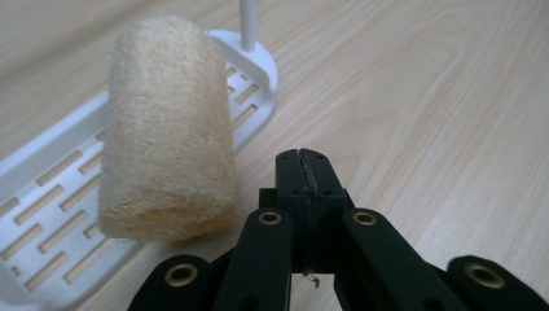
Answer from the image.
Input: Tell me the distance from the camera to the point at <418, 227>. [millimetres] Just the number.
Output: 137
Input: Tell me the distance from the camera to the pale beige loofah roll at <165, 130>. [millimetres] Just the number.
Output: 92
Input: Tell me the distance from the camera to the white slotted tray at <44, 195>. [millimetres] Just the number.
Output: 127
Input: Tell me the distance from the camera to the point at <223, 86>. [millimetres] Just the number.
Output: 122
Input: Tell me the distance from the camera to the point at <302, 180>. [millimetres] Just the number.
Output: 86
